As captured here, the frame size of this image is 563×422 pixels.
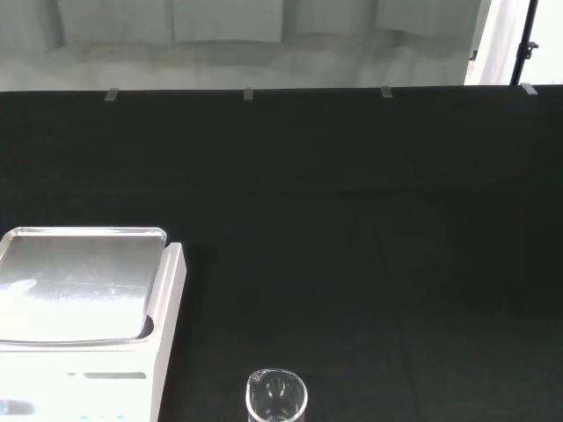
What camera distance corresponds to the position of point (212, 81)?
4.222ft

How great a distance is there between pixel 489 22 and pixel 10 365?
1.273 meters

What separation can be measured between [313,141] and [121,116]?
34.8 centimetres

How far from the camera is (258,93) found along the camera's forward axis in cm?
103.3

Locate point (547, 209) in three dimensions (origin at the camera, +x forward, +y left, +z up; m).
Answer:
(0.773, -0.375, 0.003)

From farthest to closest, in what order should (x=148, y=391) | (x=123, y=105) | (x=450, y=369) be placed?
(x=123, y=105) > (x=450, y=369) > (x=148, y=391)

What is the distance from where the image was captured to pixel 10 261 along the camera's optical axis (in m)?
0.580

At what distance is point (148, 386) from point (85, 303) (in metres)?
0.106

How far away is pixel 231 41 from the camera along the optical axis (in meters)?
1.233

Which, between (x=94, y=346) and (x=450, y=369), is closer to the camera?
(x=94, y=346)

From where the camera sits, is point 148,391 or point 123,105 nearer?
point 148,391

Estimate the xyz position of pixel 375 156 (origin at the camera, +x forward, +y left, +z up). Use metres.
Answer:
(0.873, -0.148, 0.091)

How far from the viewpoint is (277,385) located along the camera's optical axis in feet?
1.621

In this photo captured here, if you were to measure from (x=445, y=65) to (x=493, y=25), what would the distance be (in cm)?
14.5

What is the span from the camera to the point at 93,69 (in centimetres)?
123.4

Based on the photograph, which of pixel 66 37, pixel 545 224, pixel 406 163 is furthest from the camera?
pixel 66 37

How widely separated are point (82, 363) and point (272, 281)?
0.241 m

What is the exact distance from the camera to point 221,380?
0.559m

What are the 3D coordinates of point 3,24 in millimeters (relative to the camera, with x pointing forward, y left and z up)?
(1144, 593, 398)

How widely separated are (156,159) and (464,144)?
1.666 ft

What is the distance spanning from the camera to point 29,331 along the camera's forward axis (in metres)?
0.509

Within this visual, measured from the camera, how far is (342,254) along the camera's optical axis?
700 millimetres

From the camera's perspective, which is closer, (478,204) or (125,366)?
(125,366)
